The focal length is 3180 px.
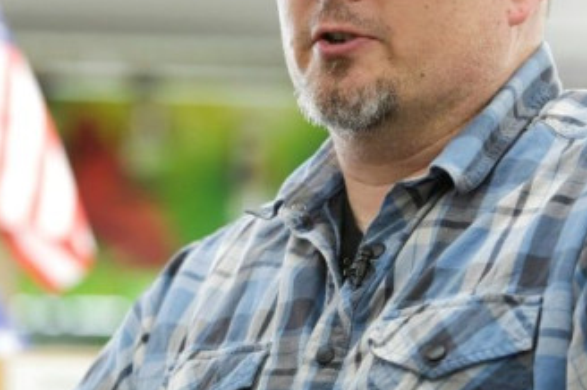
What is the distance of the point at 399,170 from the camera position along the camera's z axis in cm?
264

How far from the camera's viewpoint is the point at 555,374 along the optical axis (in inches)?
86.3

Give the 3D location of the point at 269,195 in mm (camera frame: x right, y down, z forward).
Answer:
(-134, 5, 17630)

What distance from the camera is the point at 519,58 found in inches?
105

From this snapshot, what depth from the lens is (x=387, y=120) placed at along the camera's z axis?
8.38ft

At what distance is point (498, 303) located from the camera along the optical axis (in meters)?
2.25

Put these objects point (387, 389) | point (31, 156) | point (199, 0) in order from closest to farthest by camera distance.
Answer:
point (387, 389) → point (31, 156) → point (199, 0)

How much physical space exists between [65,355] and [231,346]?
6.59 feet

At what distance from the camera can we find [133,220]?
56.3ft

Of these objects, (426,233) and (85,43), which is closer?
(426,233)

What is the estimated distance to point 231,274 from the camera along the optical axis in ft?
9.08

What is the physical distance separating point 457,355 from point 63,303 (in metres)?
14.7

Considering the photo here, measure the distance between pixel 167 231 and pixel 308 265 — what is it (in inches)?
577

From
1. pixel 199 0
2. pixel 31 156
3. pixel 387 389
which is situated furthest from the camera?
pixel 199 0

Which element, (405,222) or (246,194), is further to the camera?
(246,194)

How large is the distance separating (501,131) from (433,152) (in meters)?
0.12

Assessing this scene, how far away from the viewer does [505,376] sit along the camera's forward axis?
2213mm

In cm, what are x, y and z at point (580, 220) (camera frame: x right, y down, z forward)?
(20, 2, 225)

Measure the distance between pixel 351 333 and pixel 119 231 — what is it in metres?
14.7

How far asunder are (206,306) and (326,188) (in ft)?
0.51

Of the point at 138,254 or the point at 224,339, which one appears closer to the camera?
the point at 224,339

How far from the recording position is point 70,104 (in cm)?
1720

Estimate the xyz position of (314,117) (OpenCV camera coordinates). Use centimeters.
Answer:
(2, -6, 265)
